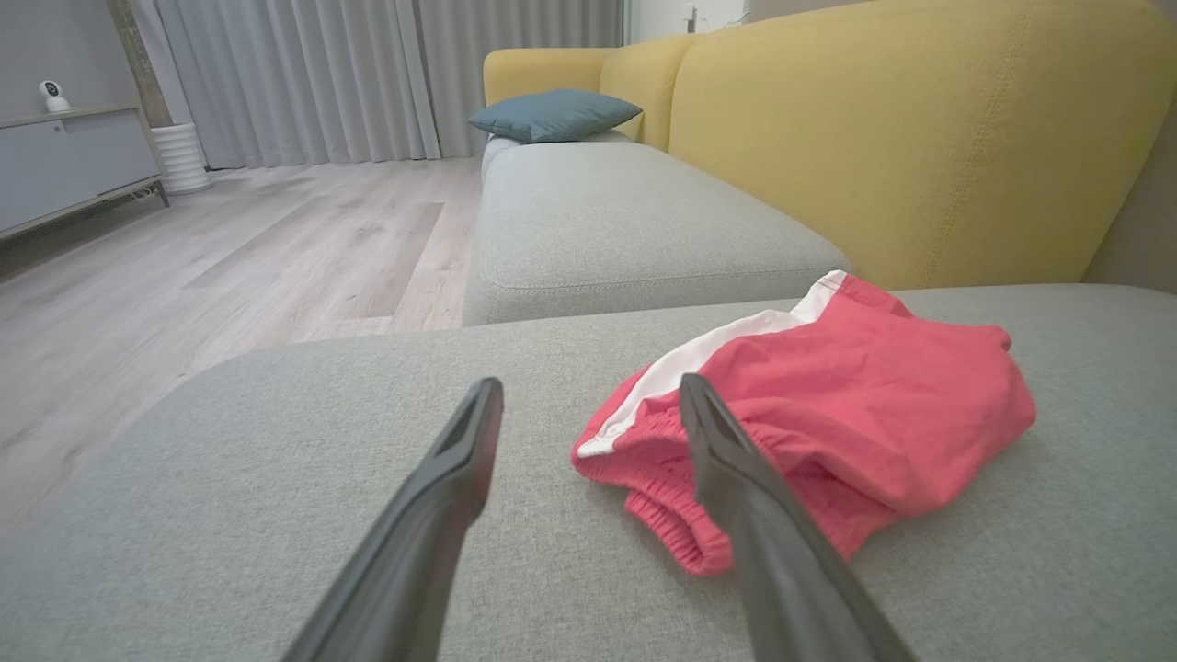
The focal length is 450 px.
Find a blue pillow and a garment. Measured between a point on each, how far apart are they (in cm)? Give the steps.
Blue pillow: at (557, 116), depth ≈ 151.2 cm
Garment: at (876, 396), depth ≈ 23.9 cm
Difference in the image plane ≈ 86.2 cm
Depth difference = 151.2 - 23.9 = 127.3 cm
Total distance = sqrt(difference in the image plane^2 + depth difference^2) = sqrt(86.2^2 + 127.3^2) = 153.7 cm
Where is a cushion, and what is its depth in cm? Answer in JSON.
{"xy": [177, 559], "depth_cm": 20.6}
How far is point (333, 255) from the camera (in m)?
1.624
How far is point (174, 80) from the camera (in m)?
2.802
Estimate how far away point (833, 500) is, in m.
0.184
